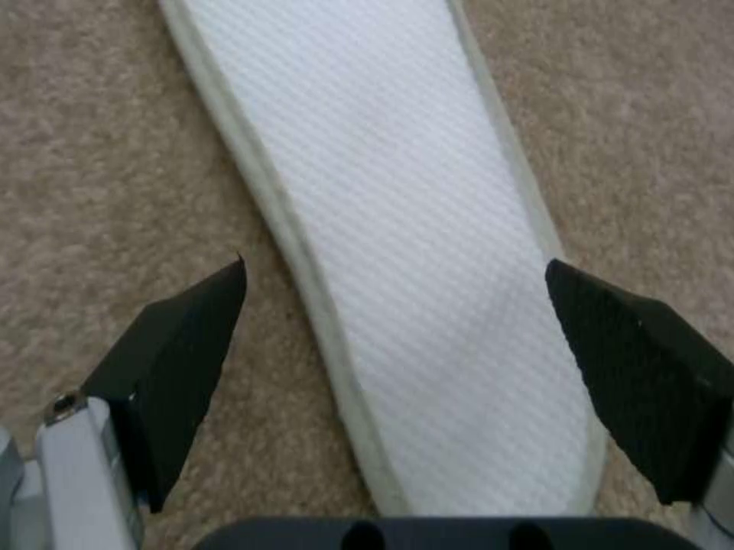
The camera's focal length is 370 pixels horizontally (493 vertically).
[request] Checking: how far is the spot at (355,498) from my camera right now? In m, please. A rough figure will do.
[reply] 0.12 metres
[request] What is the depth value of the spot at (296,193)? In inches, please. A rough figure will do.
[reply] 6 inches
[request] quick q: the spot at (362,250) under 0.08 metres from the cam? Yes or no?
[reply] No
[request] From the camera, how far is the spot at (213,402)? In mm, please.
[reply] 120 millimetres
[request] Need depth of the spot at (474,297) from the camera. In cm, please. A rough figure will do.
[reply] 14 centimetres
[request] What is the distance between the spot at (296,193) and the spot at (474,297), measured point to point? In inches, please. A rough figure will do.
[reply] 3 inches
